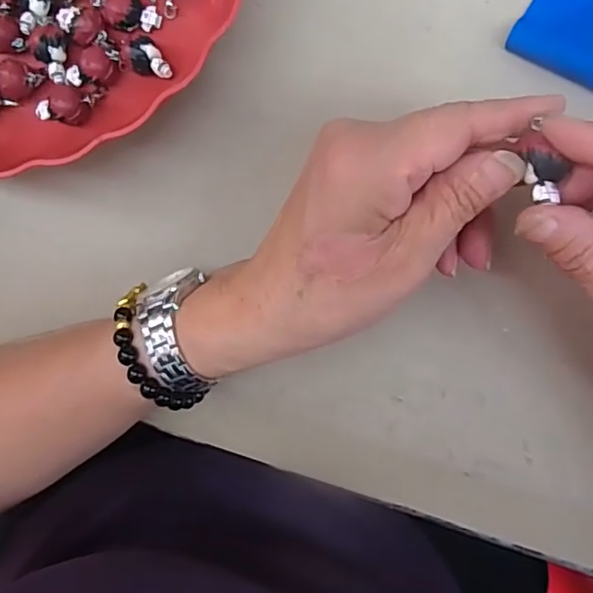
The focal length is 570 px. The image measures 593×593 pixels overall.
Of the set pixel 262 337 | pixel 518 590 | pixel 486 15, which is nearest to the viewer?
pixel 262 337

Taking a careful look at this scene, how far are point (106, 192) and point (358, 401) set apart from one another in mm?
166

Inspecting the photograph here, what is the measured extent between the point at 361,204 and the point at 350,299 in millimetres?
36

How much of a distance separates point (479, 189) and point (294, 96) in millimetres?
121

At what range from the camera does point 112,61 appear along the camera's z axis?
273 millimetres

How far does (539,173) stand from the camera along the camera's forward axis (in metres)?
0.205

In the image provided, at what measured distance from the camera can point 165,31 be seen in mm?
282

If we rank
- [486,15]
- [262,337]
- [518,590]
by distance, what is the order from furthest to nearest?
1. [518,590]
2. [486,15]
3. [262,337]

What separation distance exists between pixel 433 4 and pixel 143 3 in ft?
0.498

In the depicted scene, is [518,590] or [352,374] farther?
[518,590]

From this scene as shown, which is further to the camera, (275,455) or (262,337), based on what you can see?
(275,455)

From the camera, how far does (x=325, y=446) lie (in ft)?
1.017

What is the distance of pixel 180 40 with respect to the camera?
0.915ft

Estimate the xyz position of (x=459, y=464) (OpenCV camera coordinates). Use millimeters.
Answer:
(79, 79, 307)

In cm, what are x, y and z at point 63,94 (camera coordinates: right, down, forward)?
(-11.8, -10.2, 27.2)

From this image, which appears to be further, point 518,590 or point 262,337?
point 518,590

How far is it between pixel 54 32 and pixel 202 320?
16.9 centimetres

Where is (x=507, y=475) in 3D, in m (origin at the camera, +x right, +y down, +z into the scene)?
(0.102, 0.083, 0.306)

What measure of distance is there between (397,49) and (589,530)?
25.4cm

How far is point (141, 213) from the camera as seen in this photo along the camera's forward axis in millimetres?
292

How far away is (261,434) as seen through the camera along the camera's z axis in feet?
1.031

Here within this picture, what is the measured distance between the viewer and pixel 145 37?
0.271 meters

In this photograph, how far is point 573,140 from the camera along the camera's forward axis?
0.197 metres
